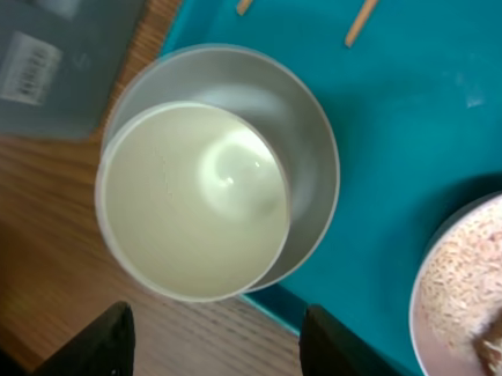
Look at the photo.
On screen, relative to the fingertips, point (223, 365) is lower.
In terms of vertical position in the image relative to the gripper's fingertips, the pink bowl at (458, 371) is further down.
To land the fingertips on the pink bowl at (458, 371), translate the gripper 11.8 cm to the right, 8.6 cm down and 5.6 cm forward.
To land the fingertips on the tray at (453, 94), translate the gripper 11.8 cm to the right, 3.6 cm up and 11.6 cm forward.
